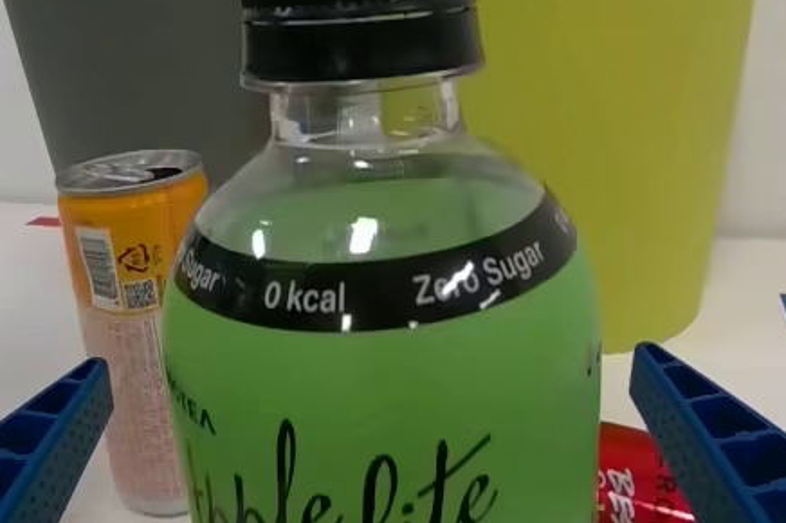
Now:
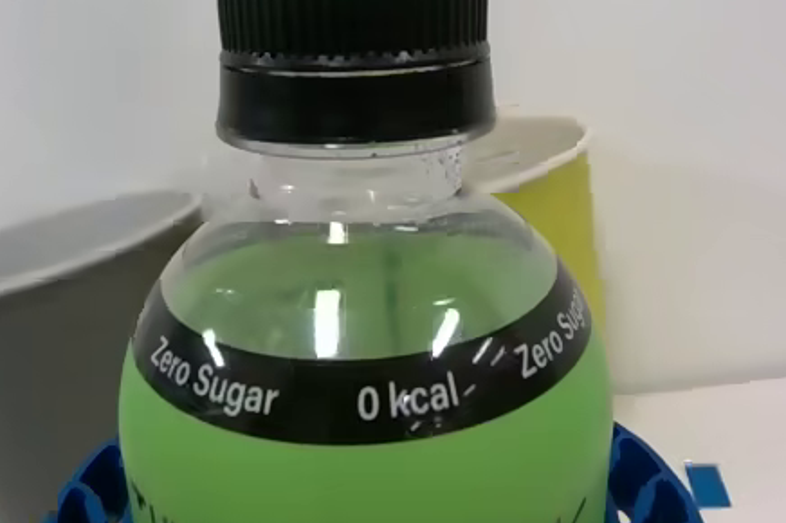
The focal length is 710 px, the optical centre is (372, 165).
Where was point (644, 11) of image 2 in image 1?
out of view
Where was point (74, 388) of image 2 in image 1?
[165, 40]
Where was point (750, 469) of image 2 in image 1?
out of view
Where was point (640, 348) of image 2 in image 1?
[742, 178]
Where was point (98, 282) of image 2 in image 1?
out of view
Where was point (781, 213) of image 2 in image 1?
out of view
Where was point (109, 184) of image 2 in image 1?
out of view
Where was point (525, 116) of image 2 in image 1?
out of view
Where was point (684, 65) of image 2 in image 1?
out of view
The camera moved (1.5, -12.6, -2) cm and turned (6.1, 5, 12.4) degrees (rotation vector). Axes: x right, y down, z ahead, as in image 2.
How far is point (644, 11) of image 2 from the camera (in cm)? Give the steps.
In image 1: out of view, so can't triangulate
Depth by eye ≈ 46.2 cm
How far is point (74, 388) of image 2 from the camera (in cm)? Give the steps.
In image 1: (165, 40)
Lens distortion: small
Without the rotation = (165, 40) rotated by (-6.1, -5, -12.4) degrees = (84, 168)
Disparity in y = 168 − 388 = -220 px
Pixels from centre = 168 − 165 = 3 px
Depth = (focal length × move down − pixels from centre × move ahead) / disparity = (710 × (-12.6) − 3 × (-2)) / (-220) = (-8946 − (-6)) / (-220) = -8940 / (-220) = 40.6 cm
